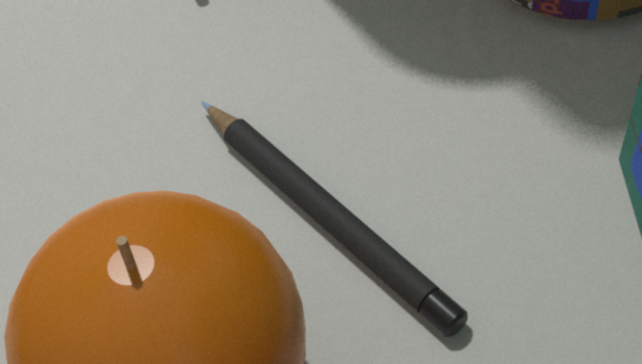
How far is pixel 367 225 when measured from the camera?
33.1 centimetres

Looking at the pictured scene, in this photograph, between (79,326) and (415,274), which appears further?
(415,274)

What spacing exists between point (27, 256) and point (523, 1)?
190 mm

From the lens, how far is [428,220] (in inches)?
13.00

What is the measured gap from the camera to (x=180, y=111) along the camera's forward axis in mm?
364

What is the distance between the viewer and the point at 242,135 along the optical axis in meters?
0.343

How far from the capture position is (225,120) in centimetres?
34.9

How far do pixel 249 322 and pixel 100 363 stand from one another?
0.035m

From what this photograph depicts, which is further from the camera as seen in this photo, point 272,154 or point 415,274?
point 272,154

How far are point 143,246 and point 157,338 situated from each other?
0.023 meters

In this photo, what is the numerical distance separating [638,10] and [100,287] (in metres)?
0.223

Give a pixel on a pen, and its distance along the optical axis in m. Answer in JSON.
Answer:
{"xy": [342, 224], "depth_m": 0.320}

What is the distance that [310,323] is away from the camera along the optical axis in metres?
0.311

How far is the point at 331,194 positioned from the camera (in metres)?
0.339

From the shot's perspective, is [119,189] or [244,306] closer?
[244,306]

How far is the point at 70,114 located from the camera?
1.200 ft

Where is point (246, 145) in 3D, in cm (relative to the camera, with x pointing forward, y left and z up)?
(34.2, 2.4, 1.2)

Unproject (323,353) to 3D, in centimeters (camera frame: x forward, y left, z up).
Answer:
(30.5, -0.1, -4.9)
